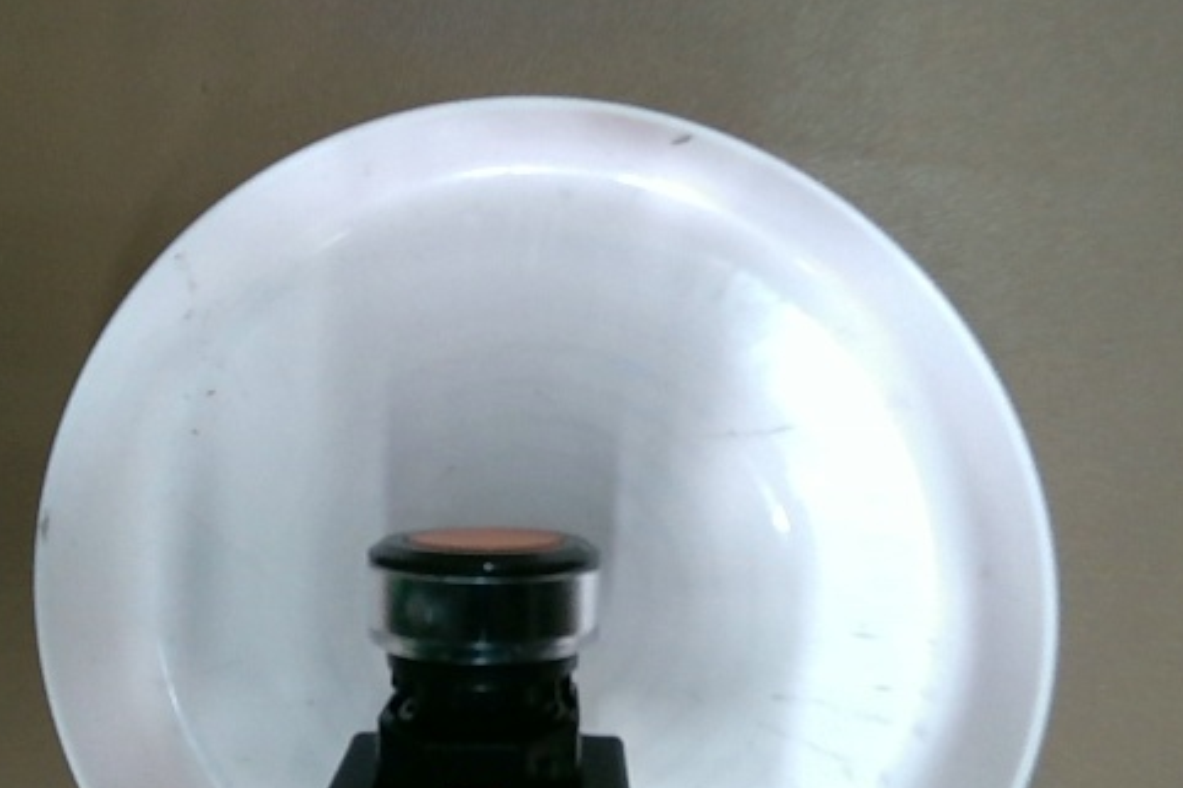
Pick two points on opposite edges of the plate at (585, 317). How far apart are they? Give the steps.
Physical size ≈ 18.0 cm
Edges: (48, 477), (1048, 529)
Size in pixels = √((1048 - 48)² + (529 - 477)²) = 1001 px
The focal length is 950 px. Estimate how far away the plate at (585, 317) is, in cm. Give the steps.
Distance from the camera = focal length · physical size / size in pixels = 950 · 18.0 / 1001 = 17.1 cm
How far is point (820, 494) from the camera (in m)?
0.179
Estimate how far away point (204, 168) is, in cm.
18.4
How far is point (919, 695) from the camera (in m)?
0.180
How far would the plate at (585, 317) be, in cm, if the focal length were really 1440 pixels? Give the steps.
Distance from the camera = focal length · physical size / size in pixels = 1440 · 18.0 / 1001 = 25.9 cm
